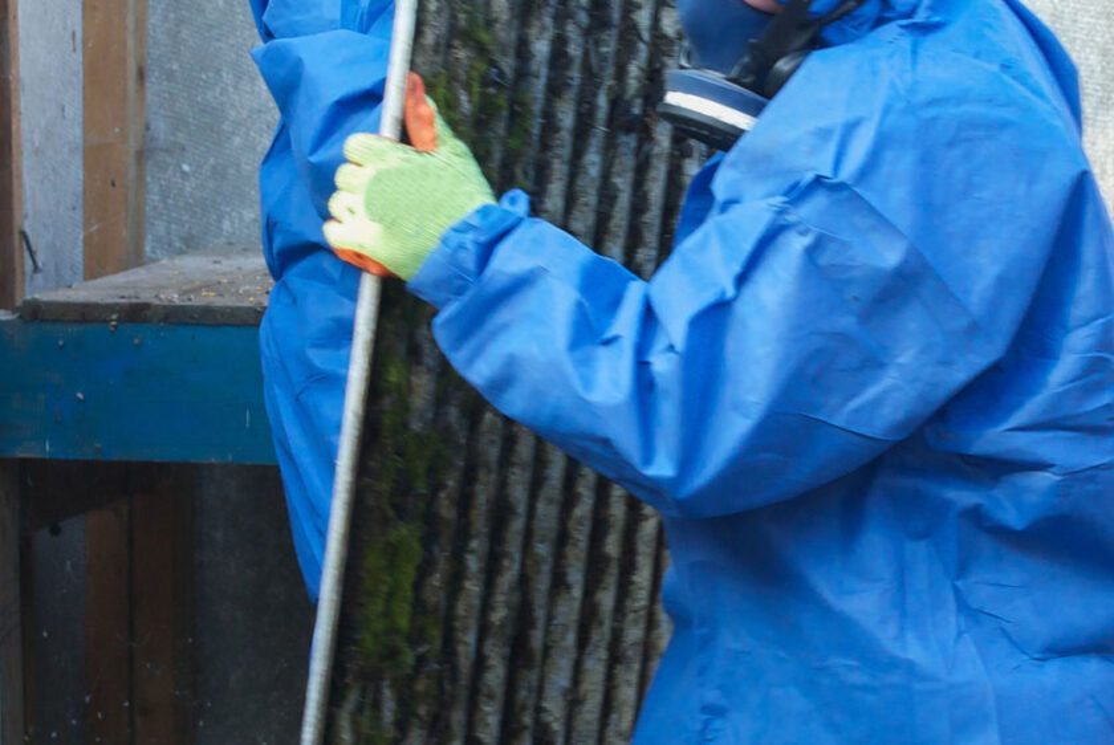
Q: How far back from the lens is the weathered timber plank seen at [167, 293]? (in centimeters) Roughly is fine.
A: approx. 170 cm
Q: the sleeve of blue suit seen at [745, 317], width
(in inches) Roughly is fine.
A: approx. 8 in
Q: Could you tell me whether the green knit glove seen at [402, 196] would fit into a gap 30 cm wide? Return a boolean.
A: true
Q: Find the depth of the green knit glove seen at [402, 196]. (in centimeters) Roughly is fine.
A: approx. 110 cm
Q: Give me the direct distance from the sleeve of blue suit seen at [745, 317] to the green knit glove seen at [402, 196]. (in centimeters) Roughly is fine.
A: approx. 25 cm
